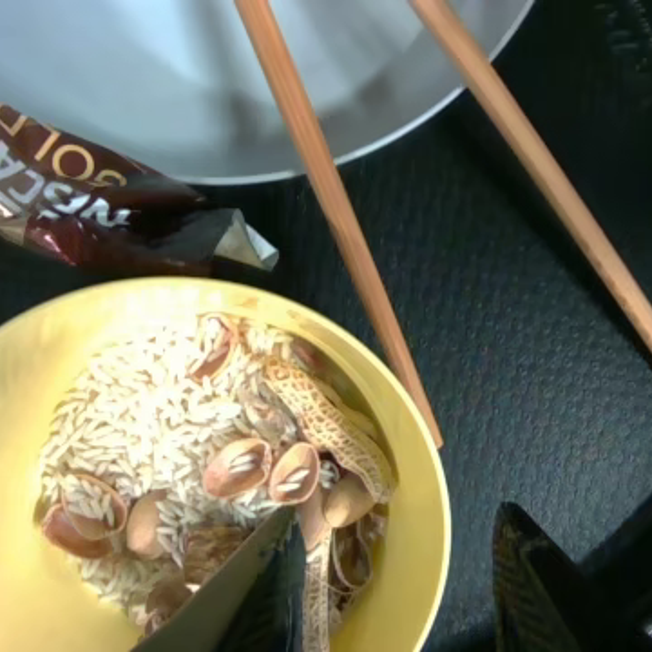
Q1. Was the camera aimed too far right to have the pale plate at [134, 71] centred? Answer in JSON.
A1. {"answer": "yes"}

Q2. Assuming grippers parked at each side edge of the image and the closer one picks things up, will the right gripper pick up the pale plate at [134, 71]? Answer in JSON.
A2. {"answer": "no"}

